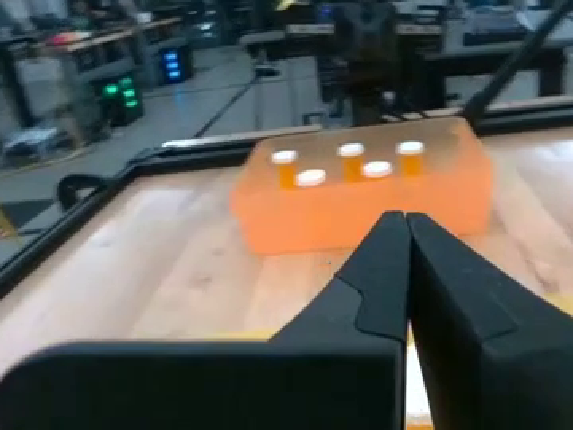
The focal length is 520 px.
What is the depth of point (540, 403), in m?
0.044
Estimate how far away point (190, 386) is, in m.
0.036
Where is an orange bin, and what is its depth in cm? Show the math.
Pixel: (365, 195)
Opposite edges: (231, 201), (492, 171)
Size in the image = sqrt((492 - 231)^2 + (201 - 171)^2) = 263 px
Actual size ≈ 24.3 cm
Distance from the camera = focal length * actual size / size in the image = 520 * 24.3 / 263 = 48.0 cm
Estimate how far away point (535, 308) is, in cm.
6.6
